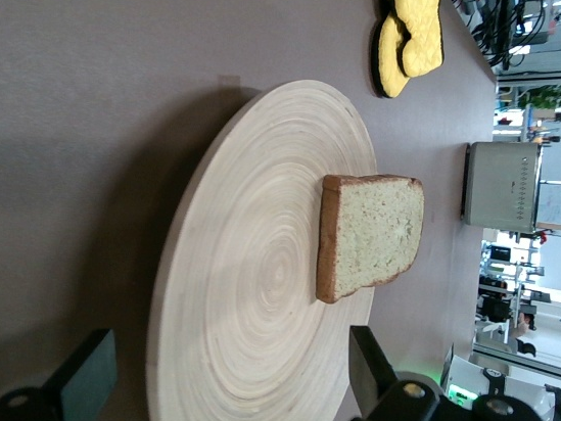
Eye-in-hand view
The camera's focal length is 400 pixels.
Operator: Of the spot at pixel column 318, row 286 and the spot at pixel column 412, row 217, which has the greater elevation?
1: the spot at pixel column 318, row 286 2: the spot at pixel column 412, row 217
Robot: 2
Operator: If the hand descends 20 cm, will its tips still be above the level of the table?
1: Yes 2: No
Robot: 2
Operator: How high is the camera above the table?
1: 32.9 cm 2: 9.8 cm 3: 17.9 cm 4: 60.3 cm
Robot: 3
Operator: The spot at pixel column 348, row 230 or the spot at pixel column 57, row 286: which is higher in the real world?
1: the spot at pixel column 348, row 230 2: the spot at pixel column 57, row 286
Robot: 1
